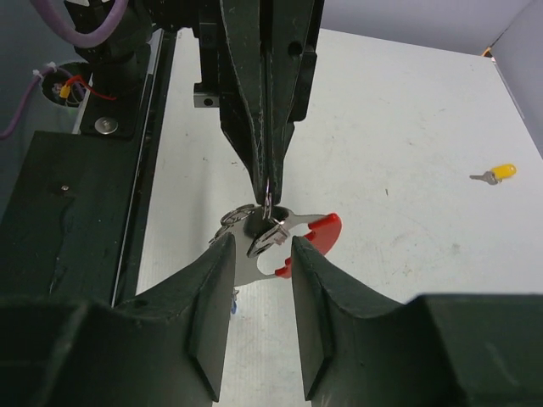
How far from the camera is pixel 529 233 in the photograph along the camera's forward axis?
21.11 inches

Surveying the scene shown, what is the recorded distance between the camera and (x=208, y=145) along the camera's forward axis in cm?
49.3

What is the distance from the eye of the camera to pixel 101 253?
1.274 feet

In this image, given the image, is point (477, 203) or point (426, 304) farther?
point (477, 203)

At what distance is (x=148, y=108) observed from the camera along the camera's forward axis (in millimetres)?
505

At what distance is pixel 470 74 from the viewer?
0.723 metres

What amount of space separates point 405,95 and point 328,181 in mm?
284

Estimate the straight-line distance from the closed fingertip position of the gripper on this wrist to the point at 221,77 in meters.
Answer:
0.112

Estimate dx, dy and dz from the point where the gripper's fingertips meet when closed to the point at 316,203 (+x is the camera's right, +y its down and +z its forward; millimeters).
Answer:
(70, -16, 332)

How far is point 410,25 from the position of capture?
0.741 metres

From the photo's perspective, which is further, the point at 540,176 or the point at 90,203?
the point at 540,176

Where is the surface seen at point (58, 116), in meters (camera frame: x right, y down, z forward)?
(-0.298, -0.121, 0.465)

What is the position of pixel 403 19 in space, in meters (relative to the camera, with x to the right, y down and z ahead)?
(0.294, -0.401, 0.727)

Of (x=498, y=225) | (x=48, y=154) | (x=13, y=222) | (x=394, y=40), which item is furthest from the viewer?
(x=394, y=40)

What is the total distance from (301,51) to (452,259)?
1.404 ft

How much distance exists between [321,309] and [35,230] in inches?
16.51

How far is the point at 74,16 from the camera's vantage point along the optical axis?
1.250 feet

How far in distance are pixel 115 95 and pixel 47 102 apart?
95 millimetres

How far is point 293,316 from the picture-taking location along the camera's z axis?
0.397 metres

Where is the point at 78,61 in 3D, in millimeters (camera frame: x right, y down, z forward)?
(-300, -221, 519)

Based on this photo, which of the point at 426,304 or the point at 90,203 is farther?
the point at 90,203

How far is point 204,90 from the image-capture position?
0.739ft

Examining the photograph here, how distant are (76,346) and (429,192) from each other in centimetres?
57.7

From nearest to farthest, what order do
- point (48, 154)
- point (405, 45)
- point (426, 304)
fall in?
point (426, 304) < point (48, 154) < point (405, 45)

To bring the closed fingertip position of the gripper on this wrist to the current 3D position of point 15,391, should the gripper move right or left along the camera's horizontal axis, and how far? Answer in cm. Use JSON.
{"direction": "left", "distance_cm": 1.8}

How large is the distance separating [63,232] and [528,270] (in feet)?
2.125

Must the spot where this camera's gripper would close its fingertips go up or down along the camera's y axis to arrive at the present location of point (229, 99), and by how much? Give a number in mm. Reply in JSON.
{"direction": "up", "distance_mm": 83}
